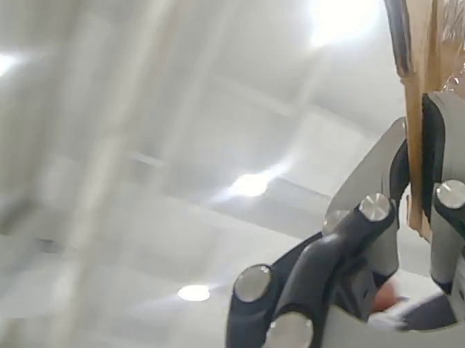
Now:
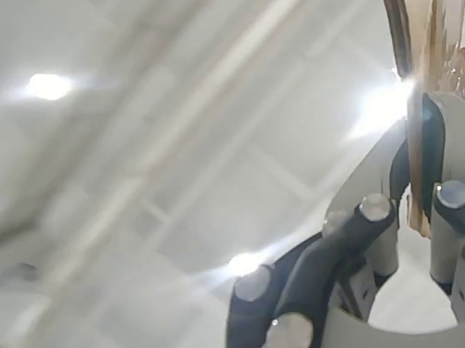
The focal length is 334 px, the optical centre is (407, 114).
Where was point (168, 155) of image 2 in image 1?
[135, 105]
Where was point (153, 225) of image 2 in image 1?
[149, 171]
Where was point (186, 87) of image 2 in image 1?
[126, 31]
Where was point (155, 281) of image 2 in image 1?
[170, 218]
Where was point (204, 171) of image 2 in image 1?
[178, 112]
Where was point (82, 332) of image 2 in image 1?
[121, 275]
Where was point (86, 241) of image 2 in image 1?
[90, 202]
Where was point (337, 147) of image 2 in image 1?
[304, 61]
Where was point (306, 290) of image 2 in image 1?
on the gripper
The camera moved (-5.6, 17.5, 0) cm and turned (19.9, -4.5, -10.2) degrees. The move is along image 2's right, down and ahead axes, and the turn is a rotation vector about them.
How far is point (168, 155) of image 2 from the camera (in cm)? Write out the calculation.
Same point in image 1: (135, 105)
Lens distortion: too large to triangulate
Depth by eye ≈ 398.3 cm
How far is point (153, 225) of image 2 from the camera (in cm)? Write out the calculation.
Same point in image 1: (149, 171)
Lens distortion: too large to triangulate
Depth by eye ≈ 390.3 cm
